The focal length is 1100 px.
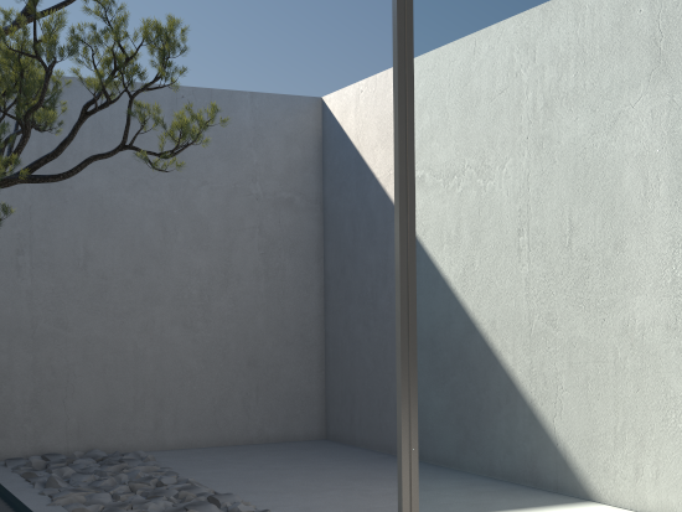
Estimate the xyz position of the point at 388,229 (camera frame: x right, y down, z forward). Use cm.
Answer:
(34, -18, 788)

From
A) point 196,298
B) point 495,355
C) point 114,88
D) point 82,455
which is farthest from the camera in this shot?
point 196,298

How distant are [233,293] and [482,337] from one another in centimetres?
608

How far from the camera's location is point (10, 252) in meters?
7.78

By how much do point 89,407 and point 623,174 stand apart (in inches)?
234

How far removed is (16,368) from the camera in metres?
7.75

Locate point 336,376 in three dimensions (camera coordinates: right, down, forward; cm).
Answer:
(-3, 95, 861)

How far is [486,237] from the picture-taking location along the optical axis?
2.55 meters

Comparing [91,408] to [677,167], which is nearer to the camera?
[677,167]

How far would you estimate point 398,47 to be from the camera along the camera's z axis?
246 cm

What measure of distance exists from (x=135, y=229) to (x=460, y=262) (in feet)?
19.5

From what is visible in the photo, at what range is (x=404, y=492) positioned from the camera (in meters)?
2.41

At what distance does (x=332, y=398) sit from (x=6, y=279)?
8.71 feet

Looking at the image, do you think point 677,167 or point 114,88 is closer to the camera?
point 677,167

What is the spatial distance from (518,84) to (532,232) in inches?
13.7

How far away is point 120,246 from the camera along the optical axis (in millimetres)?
8128

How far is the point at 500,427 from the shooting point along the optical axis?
255 cm

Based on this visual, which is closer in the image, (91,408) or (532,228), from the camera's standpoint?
(532,228)

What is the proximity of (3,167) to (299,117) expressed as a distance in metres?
4.70

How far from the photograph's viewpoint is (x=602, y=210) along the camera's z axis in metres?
2.71

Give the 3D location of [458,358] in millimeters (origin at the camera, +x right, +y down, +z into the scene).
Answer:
(269, 236, 2504)

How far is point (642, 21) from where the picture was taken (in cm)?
279

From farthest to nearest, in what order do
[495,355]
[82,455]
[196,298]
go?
[196,298], [82,455], [495,355]
